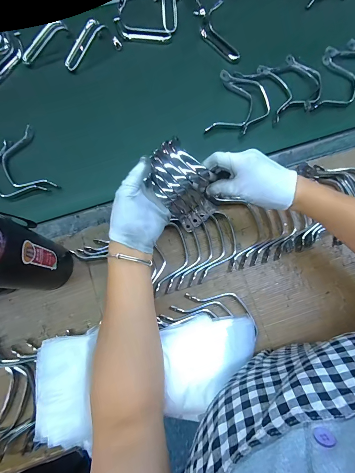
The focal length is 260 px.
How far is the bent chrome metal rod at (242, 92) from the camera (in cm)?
50.6
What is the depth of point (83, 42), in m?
0.540
